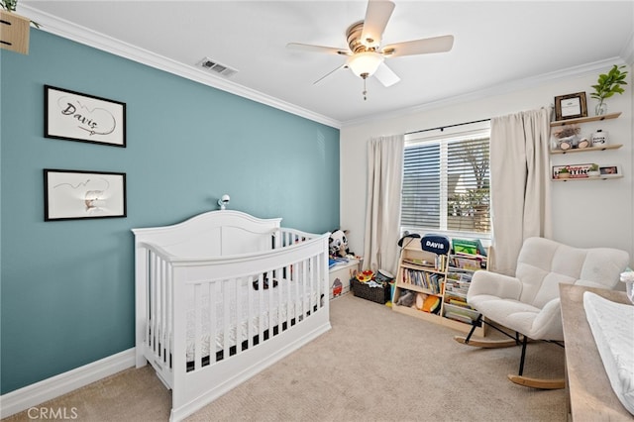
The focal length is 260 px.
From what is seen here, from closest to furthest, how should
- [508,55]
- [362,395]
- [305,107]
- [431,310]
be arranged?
[362,395]
[508,55]
[431,310]
[305,107]

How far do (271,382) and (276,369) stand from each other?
152 millimetres

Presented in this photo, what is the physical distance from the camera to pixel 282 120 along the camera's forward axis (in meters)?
3.25

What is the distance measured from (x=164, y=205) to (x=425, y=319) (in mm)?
2817

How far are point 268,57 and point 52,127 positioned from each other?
1.58 m

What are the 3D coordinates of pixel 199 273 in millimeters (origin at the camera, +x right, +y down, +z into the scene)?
(-729, 391, 1644)

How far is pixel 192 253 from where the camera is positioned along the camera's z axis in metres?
2.35

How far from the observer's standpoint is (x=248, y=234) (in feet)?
9.21

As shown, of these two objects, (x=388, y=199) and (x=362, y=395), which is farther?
(x=388, y=199)

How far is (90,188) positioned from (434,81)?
3.08 meters

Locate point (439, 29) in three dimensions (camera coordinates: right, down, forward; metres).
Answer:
(0.83, -1.24, 1.80)

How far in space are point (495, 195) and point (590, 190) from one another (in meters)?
0.70

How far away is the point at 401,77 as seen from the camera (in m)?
2.53

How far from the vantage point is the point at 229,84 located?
104 inches

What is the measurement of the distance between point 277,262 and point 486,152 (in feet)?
8.38

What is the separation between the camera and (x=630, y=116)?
220 cm

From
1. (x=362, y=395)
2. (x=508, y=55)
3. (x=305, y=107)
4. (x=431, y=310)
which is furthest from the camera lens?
(x=305, y=107)

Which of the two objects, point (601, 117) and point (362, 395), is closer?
point (362, 395)

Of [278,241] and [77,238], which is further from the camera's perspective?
[278,241]

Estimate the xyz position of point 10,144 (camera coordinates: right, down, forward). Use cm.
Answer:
(-187, -41, 161)

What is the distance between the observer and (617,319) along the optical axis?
3.49ft

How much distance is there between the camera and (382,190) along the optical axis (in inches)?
142

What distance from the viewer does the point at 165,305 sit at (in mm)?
1729
